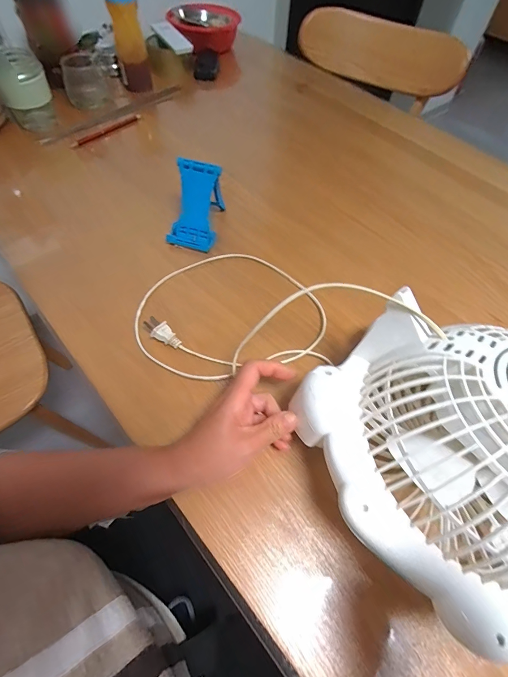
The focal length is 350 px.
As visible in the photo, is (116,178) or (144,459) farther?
(116,178)

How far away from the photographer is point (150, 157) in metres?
0.857

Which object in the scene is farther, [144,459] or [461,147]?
[461,147]

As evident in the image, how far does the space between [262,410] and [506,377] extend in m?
0.208

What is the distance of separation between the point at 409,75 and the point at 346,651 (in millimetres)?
1330

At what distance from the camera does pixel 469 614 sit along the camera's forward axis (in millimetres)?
226

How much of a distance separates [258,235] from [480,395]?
42.2cm

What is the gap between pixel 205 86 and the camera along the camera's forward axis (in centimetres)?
80.7

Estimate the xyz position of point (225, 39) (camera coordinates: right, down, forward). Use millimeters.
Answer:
(-71, -745, 860)

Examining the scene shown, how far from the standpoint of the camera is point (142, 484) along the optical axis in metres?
0.300

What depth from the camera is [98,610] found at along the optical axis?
9.39 inches

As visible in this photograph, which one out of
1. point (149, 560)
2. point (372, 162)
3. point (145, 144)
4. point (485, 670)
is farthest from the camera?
point (145, 144)

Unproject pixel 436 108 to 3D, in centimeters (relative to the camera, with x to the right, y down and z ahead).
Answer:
(120.4, -151.7, 228.1)

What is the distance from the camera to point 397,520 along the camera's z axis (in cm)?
24.8

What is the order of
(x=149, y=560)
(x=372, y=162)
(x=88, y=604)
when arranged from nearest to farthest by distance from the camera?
(x=88, y=604) → (x=149, y=560) → (x=372, y=162)

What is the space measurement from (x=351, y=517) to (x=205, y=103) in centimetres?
93.3

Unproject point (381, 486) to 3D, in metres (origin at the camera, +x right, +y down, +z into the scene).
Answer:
(0.095, 0.111, 0.259)

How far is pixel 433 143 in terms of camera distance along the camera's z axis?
661mm

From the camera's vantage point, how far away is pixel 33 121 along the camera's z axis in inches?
25.82

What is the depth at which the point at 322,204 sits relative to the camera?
588mm

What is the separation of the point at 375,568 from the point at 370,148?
65.2cm

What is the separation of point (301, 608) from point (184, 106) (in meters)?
0.948

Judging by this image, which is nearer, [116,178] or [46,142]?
[46,142]
